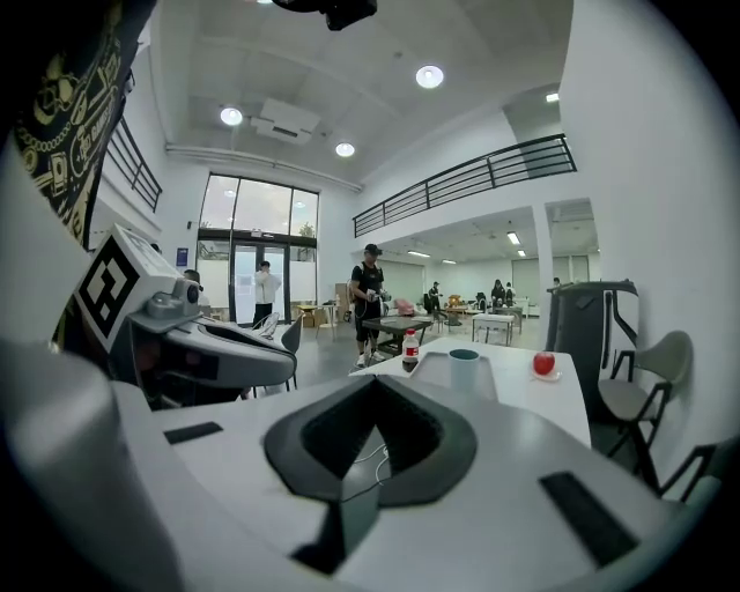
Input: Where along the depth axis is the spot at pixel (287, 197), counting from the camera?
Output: approx. 4.82 meters
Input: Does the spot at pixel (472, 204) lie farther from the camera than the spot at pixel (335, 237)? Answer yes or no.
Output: no
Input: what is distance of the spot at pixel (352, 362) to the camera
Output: approx. 2.63 meters
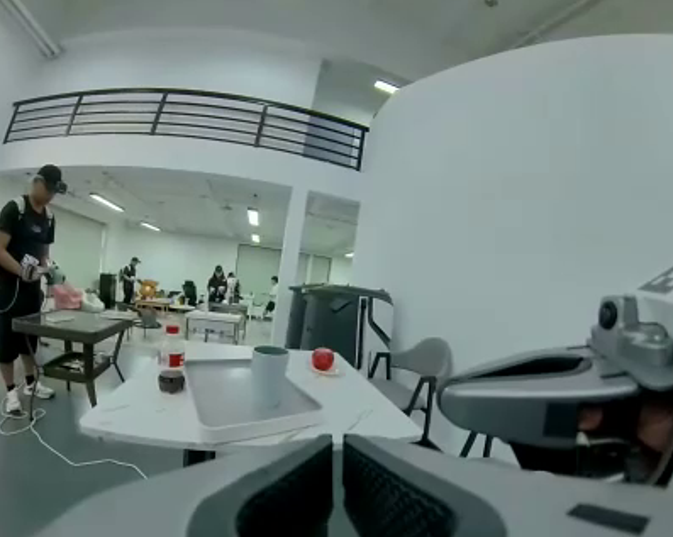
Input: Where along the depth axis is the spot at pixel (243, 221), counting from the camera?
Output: approx. 5.38 meters
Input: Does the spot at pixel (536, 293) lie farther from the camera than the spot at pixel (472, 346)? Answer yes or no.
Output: no
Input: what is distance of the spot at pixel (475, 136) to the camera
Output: approx. 1.68 meters
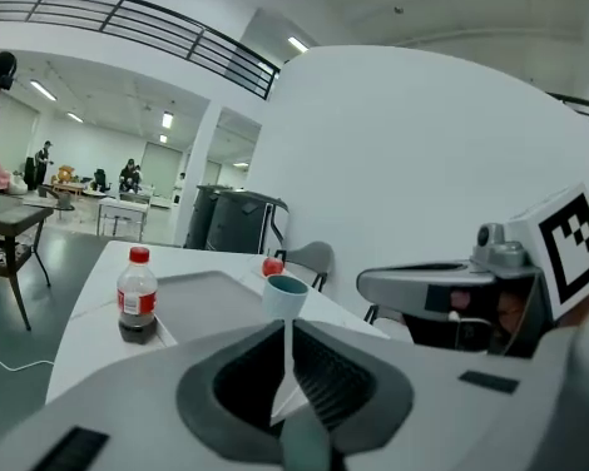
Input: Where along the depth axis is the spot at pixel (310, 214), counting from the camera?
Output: approx. 1.94 meters
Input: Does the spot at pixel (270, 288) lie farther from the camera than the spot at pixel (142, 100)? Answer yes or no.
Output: no
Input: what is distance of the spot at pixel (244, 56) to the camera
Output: approx. 2.53 meters
